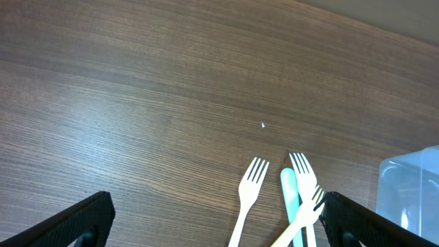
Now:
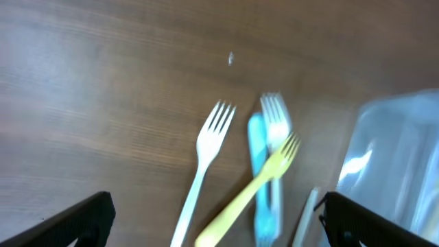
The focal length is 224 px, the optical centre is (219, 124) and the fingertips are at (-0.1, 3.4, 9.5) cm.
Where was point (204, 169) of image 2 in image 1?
[245, 212]
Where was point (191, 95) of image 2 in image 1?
[235, 151]
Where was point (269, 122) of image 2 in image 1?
[298, 174]
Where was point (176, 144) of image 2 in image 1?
[222, 189]
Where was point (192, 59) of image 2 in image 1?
[235, 124]
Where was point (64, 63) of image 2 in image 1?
[146, 127]
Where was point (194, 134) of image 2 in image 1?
[237, 181]
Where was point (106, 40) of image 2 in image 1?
[176, 112]
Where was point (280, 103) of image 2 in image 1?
[306, 159]
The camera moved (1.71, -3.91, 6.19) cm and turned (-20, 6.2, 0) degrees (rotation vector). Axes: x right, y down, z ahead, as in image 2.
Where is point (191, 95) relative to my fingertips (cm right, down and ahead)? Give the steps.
In image 1: (235, 151)
Lens distortion: small
With the camera's turn undone = (235, 151) rotated by (20, -6.2, 0) degrees = (211, 72)
Parallax in y = 72 − 95 = -23 px
Pixels from centre = 72 − 124 = -52 px
Depth = (focal length × move down − pixels from centre × move ahead) ÷ parallax = (224 × (-3.91) − (-52) × 6.19) ÷ (-23) = (-875.84 − (-321.88)) ÷ (-23) = -553.96 ÷ (-23) = 24.1 cm
Right of the camera = (x − centre x) × depth ÷ focal length = (191 − 219) × 24.1 ÷ 224 = -3.0 cm
Down from the camera = (y − centre y) × depth ÷ focal length = (95 − 124) × 24.1 ÷ 224 = -3.1 cm
Offset = (right, down, depth) − fingertips = (-3.0, -3.1, 24.1) − (-0.1, 3.4, 9.5) = (-2.9, -6.5, 14.6) cm
Is that point where the fingertips would close? no
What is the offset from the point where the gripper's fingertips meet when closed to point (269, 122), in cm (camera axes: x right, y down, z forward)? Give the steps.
In image 1: (298, 174)
Lens distortion: small
With the camera's turn undone = (298, 174) rotated by (20, -6.2, 0) degrees = (270, 94)
Parallax in y = 94 − 122 = -28 px
Pixels from centre = 94 − 124 = -30 px
Depth = (focal length × move down − pixels from centre × move ahead) ÷ parallax = (224 × (-3.91) − (-30) × 6.19) ÷ (-28) = (-875.84 − (-185.7)) ÷ (-28) = -690.14 ÷ (-28) = 24.6 cm
Right of the camera = (x − centre x) × depth ÷ focal length = (269 − 219) × 24.6 ÷ 224 = 5.5 cm
Down from the camera = (y − centre y) × depth ÷ focal length = (122 − 124) × 24.6 ÷ 224 = -0.2 cm
Offset = (right, down, depth) − fingertips = (5.5, -0.2, 24.6) − (-0.1, 3.4, 9.5) = (5.6, -3.6, 15.1) cm
Is that point where the fingertips would close? no
